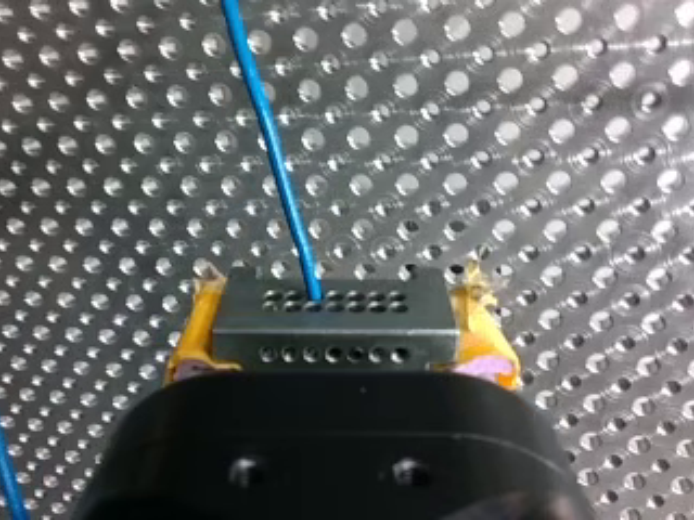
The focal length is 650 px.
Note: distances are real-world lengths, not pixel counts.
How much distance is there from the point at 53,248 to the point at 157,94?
10.3 centimetres

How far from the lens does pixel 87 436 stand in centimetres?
36.9

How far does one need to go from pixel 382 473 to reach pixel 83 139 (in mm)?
276

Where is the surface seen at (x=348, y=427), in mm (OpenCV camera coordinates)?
(0, 20, 77)

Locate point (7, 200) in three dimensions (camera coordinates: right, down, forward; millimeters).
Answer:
(-171, -30, 324)

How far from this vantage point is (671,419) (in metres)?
0.286

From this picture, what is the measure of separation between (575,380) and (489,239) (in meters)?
0.076

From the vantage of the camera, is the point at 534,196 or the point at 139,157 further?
the point at 139,157

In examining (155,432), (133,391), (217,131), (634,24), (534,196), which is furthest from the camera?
(133,391)

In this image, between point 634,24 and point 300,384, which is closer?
point 300,384

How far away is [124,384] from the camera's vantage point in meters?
0.349

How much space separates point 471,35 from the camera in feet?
0.823

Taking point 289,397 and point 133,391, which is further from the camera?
point 133,391

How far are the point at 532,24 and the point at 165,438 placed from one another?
0.221m

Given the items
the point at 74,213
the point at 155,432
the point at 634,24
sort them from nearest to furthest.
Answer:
the point at 155,432
the point at 634,24
the point at 74,213

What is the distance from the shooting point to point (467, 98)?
259 millimetres

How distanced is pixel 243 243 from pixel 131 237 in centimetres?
5.9

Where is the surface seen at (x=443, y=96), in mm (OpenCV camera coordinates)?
(38, -65, 261)

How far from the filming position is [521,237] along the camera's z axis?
0.273 m

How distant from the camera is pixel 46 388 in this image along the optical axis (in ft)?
1.192

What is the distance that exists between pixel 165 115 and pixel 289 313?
0.202m

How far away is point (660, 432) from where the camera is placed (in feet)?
0.951

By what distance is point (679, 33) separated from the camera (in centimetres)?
23.6
